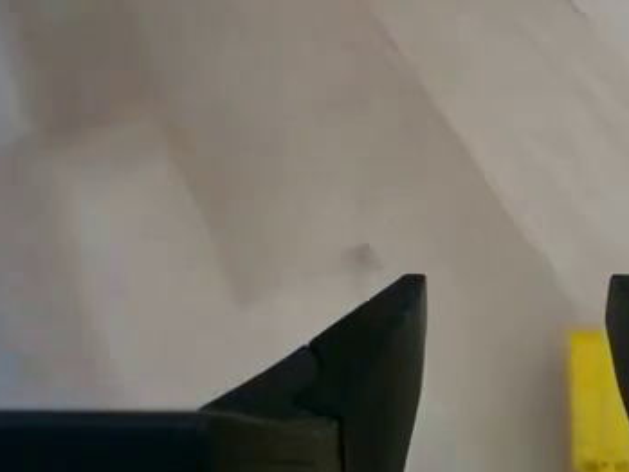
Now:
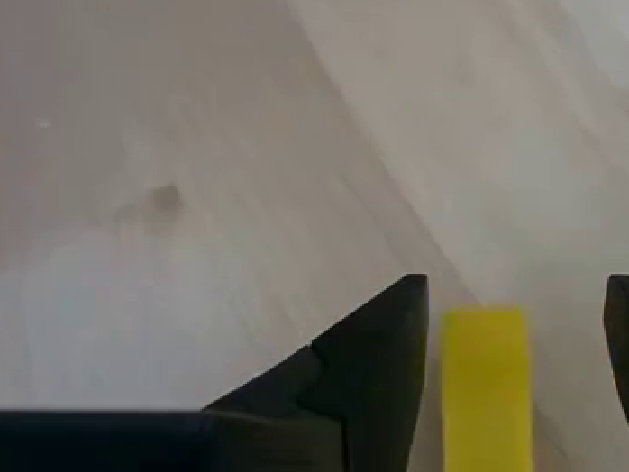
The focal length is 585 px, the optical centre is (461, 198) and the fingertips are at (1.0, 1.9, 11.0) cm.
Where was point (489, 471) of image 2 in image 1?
[603, 442]
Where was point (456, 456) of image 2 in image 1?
[581, 429]
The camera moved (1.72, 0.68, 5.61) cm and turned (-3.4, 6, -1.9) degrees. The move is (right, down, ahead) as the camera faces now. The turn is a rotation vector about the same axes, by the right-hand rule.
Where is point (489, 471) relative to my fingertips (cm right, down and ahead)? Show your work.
Match in image 1: (603, 442)
Lens distortion: small
With the camera's turn undone = (603, 442) rotated by (3.4, -6, 1.9) degrees = (530, 401)
Parallax in y = 401 - 471 = -70 px
Pixels from centre = 401 - 198 = 203 px
Depth = (focal length * move down - pixels from centre * move ahead) / parallax = (585 * 0.68 - 203 * 5.61) / (-70) = (397.8 - 1138.83) / (-70) = -741.03 / (-70) = 10.6 cm
Right of the camera = (x - centre x) * depth / focal length = (489 - 461) * 10.6 / 585 = 0.5 cm
Down from the camera = (y - centre y) * depth / focal length = (471 - 198) * 10.6 / 585 = 4.9 cm
From the fingertips = (right, down, depth) - fingertips = (0.5, 4.9, 10.6) - (1.0, 1.9, 11.0) = (-0.5, 3.0, -0.4) cm
Between the fingers? no
